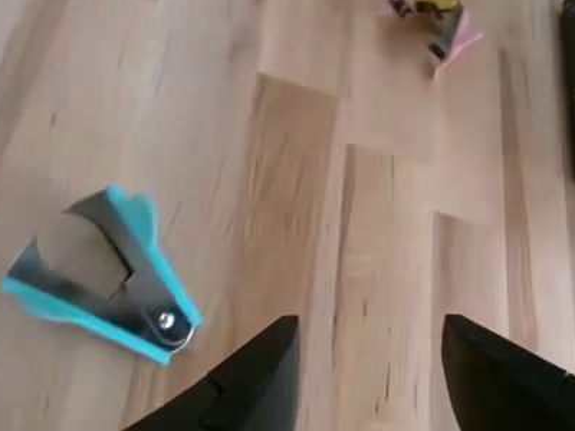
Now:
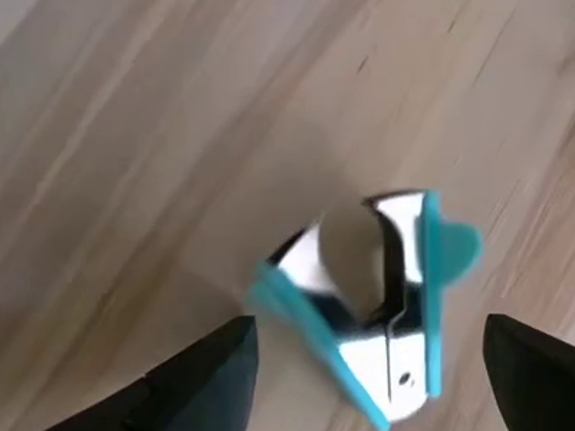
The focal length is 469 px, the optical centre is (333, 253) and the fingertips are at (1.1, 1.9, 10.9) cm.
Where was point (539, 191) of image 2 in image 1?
[248, 148]
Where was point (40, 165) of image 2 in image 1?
out of view
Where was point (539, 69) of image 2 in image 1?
[212, 62]
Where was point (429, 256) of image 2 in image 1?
[131, 228]
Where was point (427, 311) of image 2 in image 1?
[155, 266]
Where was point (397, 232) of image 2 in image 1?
[98, 221]
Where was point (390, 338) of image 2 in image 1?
[135, 297]
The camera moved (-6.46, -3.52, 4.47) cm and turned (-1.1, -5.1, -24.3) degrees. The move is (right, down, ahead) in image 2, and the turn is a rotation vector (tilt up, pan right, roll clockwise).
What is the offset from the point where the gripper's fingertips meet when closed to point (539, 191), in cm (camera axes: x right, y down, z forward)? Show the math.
In image 1: (248, 148)
Lens distortion: small
Without the rotation = (248, 148) rotated by (1.1, 5.1, 24.3) degrees = (341, 123)
Shift in x = 341 - 539 = -198 px
Pixels from centre = 341 - 333 = 8 px
Depth = (focal length · move right - pixels from centre · move ahead) / shift = (469 · (-6.46) - 8 · 4.47) / (-198) = (-3029.74 - 35.76) / (-198) = -3065.5 / (-198) = 15.5 cm
Right of the camera = (x - centre x) · depth / focal length = (539 - 333) · 15.5 / 469 = 6.8 cm
Down from the camera = (y - centre y) · depth / focal length = (191 - 253) · 15.5 / 469 = -2.0 cm
Offset = (right, down, depth) - fingertips = (6.8, -2.0, 15.5) - (1.1, 1.9, 10.9) = (5.7, -3.9, 4.6) cm
Is that point where the fingertips would close? no
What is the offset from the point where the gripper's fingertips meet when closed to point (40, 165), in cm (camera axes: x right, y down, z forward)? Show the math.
In image 1: out of view, so can't triangulate
Estimated depth ≈ 9.9 cm
Right of the camera = (x - centre x) · depth / focal length = (40 - 333) · 9.9 / 469 = -6.2 cm
Down from the camera = (y - centre y) · depth / focal length = (165 - 253) · 9.9 / 469 = -1.9 cm
Offset = (right, down, depth) - fingertips = (-6.2, -1.9, 9.9) - (1.1, 1.9, 10.9) = (-7.3, -3.8, -1.0) cm
Is that point where the fingertips would close? no
